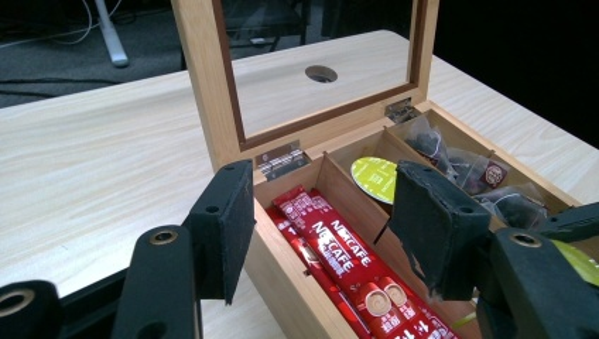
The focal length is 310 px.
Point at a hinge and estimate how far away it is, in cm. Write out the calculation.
Location: (283, 158)
Opposite edges: (275, 148), (286, 171)
Span in pixels = sqrt((286 - 275)^2 + (171 - 148)^2) = 25 px
True span: about 1.8 cm
Distance = focal length * true span / span in pixels = 310 * 1.8 / 25 = 22.3 cm
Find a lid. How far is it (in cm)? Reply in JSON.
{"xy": [298, 95], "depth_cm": 22.7}
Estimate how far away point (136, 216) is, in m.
0.26
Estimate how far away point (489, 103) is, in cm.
47.3
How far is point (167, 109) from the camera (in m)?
0.36
